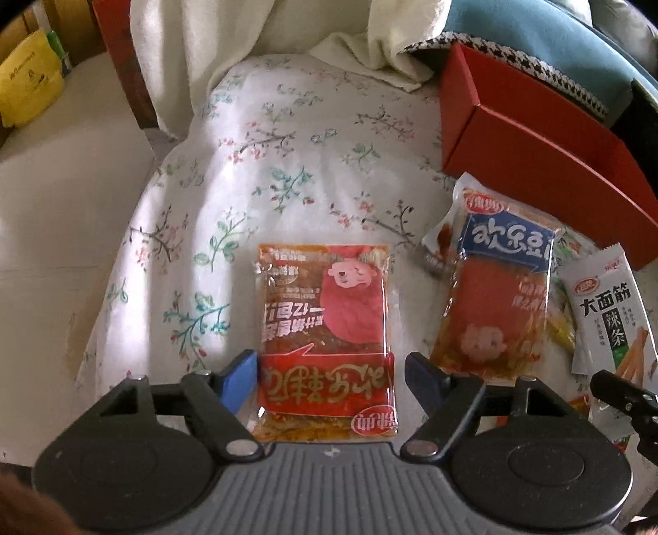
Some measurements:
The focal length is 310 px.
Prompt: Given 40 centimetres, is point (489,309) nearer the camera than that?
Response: yes

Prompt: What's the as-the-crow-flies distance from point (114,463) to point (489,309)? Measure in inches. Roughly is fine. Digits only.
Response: 7

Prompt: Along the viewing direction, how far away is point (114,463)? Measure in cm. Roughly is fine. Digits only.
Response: 4

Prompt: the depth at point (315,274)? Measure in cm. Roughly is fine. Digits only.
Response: 16

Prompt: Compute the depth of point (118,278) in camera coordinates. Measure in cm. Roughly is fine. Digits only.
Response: 16

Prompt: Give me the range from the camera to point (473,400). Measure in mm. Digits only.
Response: 78

